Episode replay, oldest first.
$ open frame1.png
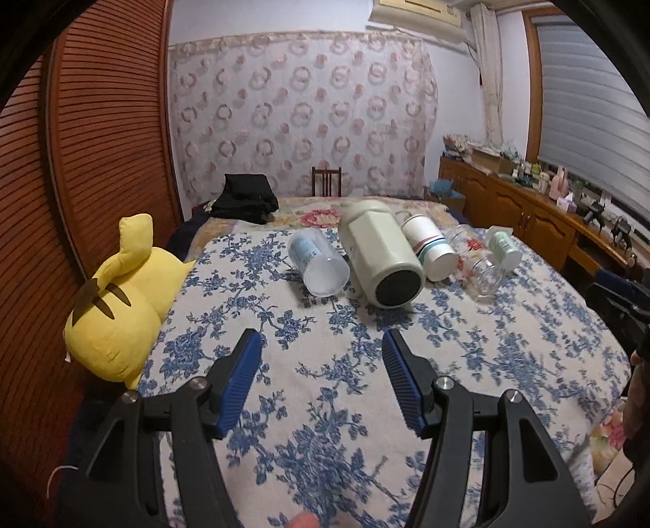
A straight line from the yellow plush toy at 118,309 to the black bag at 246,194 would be 889 mm long.
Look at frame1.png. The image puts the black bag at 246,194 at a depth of 1155 mm.
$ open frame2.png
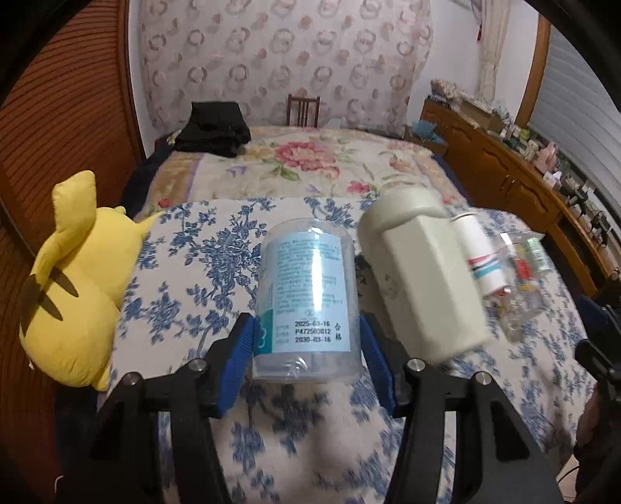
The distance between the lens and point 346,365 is 96 mm.
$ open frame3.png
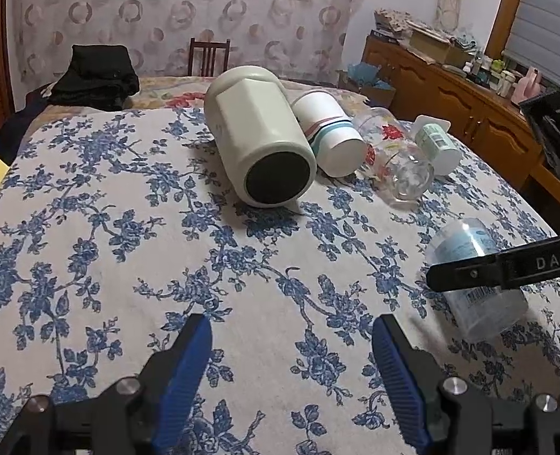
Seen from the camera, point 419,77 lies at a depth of 1656 mm.
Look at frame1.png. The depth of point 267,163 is 1909 mm.
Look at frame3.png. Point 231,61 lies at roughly 1921 mm from the camera.
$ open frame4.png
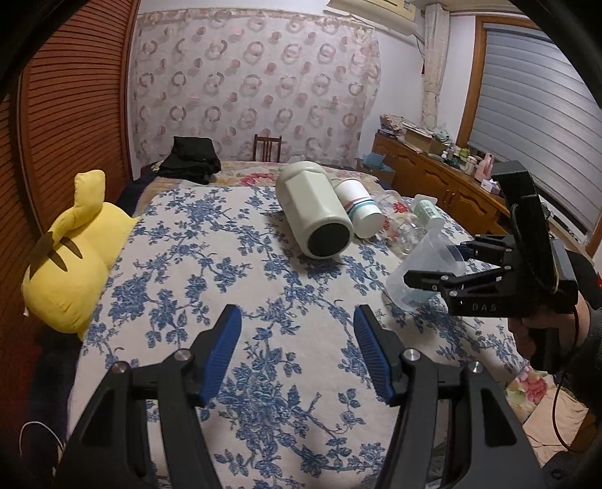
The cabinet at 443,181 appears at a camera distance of 1372 mm.
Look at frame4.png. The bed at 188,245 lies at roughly 280 mm from the camera.
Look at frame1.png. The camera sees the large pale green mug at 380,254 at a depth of 258 mm.
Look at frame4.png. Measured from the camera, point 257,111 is 1742 mm away.
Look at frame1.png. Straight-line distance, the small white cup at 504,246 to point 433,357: 258 mm.
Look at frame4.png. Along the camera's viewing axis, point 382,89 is 1789 mm out.
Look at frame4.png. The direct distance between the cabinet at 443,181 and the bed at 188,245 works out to 1679 mm.
